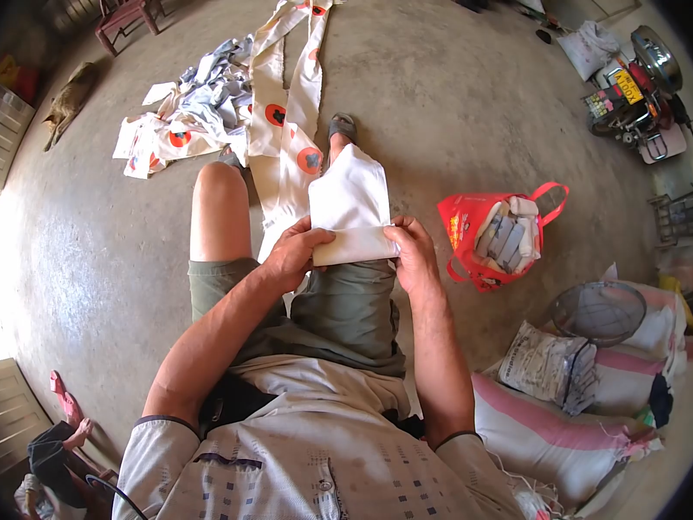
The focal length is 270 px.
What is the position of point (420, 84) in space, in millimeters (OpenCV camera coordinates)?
(340, -794, 984)

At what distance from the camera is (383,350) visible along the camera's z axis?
1.406ft

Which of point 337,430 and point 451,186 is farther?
point 451,186

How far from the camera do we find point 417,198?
91.5 centimetres

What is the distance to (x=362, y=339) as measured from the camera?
1.347ft

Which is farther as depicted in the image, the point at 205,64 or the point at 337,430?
the point at 205,64

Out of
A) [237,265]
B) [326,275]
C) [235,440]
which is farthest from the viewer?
[326,275]

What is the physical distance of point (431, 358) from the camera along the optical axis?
1.246ft

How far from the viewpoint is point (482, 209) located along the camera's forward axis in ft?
2.370

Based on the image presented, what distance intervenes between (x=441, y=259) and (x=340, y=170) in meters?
0.619

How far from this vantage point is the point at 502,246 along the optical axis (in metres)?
0.703

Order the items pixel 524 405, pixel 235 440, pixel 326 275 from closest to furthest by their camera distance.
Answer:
1. pixel 235 440
2. pixel 326 275
3. pixel 524 405

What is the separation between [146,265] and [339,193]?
31.79 inches

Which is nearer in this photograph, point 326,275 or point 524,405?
point 326,275

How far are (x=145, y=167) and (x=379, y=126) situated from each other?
90.1 cm

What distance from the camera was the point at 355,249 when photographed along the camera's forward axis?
1.314 ft

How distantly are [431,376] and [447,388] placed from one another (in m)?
0.033

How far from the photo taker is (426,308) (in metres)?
0.394

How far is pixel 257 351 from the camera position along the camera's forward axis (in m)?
0.380

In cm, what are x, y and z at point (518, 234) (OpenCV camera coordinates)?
(53.4, -8.0, 70.3)

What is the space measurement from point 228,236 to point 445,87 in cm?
119.6

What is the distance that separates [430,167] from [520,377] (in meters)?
0.884

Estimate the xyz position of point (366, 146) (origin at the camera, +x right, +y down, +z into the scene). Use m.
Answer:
(0.076, -0.411, 0.906)
